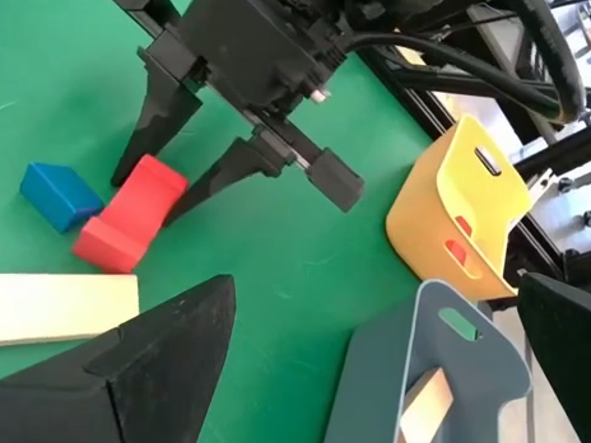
- the tan block seen at (60,309) camera range: 20.1 centimeters
- true distance the tan block seen at (60,309) to point (215,281): 13.7 centimeters
- point (5,315) ↔ point (93,348) distance: 15.1 centimeters
